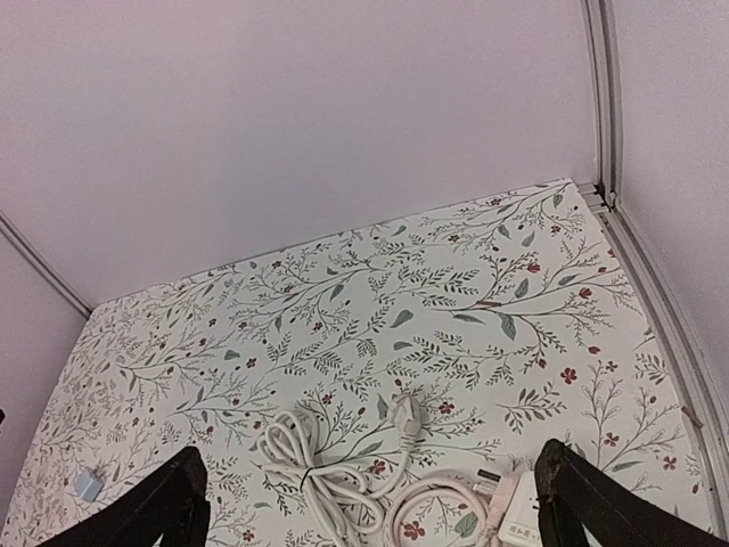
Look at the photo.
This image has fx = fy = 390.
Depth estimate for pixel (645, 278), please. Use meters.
Around 0.377 m
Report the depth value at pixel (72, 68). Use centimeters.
Around 42.6 cm
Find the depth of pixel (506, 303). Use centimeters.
Around 42.6 cm
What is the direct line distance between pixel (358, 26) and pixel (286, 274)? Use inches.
Around 15.2 in
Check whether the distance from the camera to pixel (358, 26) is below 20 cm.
No
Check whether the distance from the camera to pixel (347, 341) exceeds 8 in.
Yes
